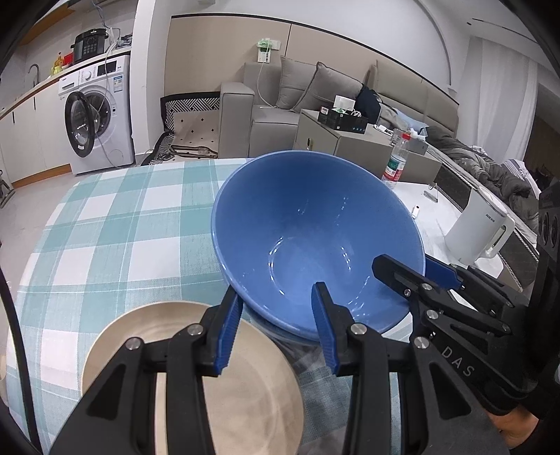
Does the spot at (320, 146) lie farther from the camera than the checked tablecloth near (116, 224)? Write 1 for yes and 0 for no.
1
